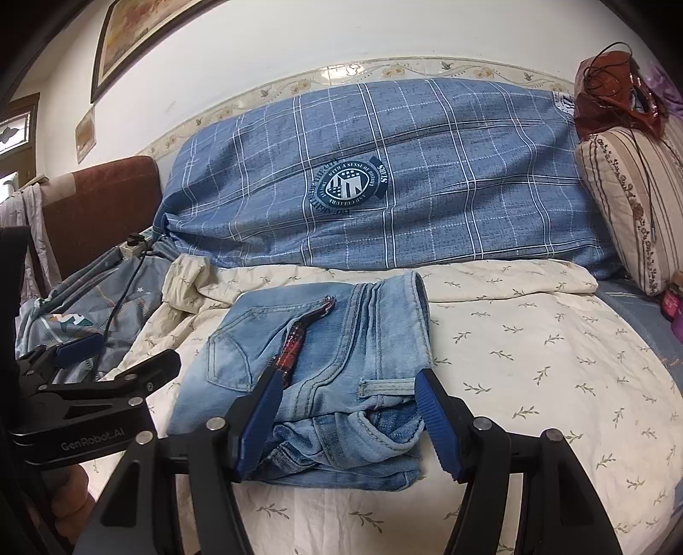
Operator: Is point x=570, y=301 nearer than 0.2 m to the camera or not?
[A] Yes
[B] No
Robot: B
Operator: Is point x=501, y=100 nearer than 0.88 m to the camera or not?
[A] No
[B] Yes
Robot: B
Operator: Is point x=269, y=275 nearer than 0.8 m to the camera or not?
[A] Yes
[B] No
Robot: A
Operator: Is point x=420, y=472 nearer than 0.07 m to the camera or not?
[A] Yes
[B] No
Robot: B
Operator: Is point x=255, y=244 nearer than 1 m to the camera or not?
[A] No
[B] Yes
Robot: B
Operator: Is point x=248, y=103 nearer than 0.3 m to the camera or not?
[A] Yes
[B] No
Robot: B
